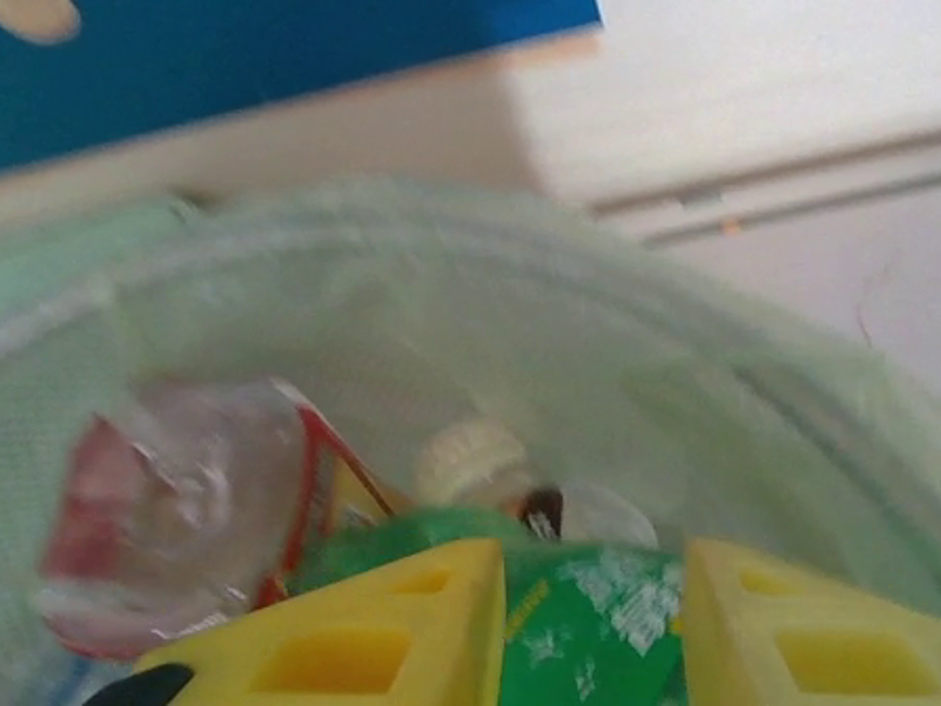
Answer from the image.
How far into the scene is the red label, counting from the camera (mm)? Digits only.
171
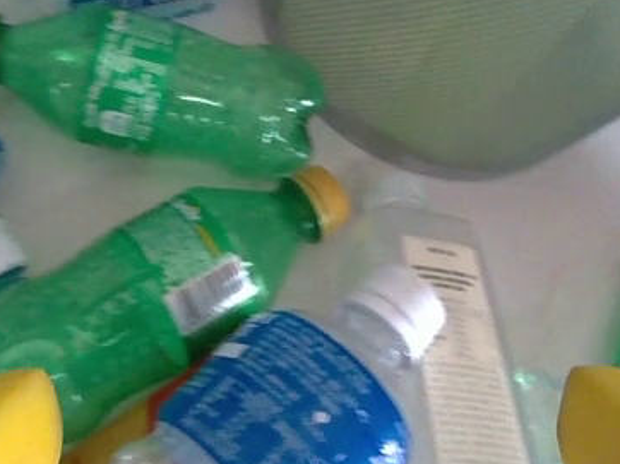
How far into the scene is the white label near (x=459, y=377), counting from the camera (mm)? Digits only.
233
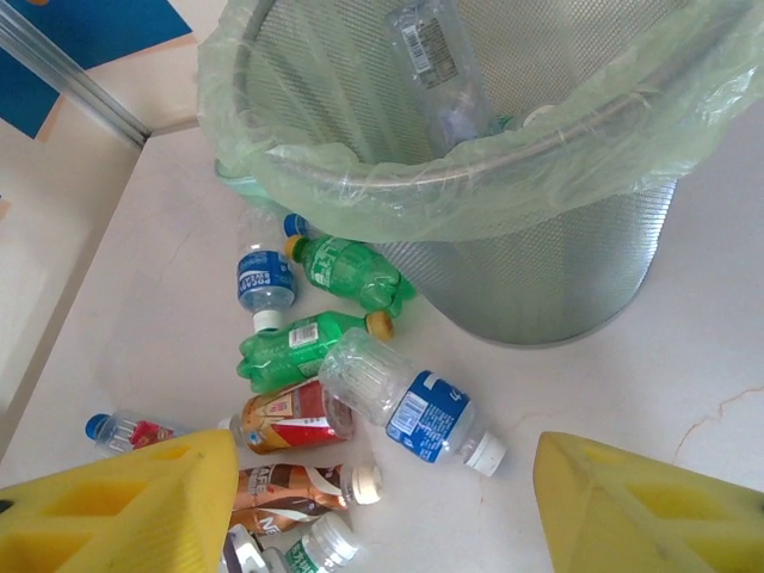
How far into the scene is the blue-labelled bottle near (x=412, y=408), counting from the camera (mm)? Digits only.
364
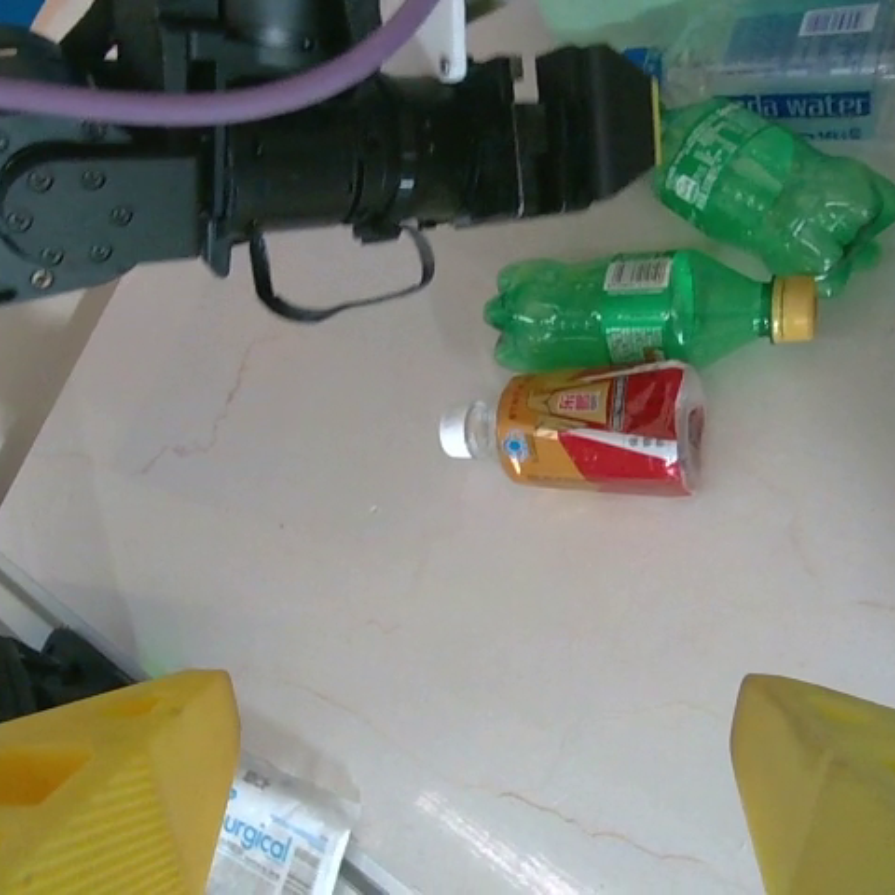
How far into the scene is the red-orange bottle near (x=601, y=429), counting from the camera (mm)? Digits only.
334
